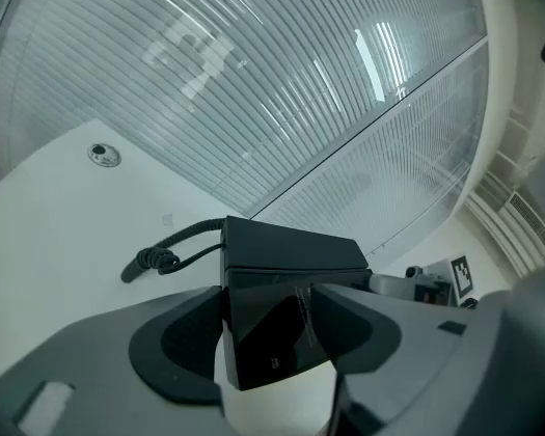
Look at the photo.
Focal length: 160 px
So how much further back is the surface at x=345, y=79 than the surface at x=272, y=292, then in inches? The surface at x=345, y=79 is farther by 8.2 inches.
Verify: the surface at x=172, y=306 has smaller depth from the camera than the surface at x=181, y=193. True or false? True
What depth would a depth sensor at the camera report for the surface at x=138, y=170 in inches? Looks like 9.7 inches.
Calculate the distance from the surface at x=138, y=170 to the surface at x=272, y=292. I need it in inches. My estimate is 13.3 inches.
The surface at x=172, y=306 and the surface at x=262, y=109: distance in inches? The distance is about 16.4 inches.
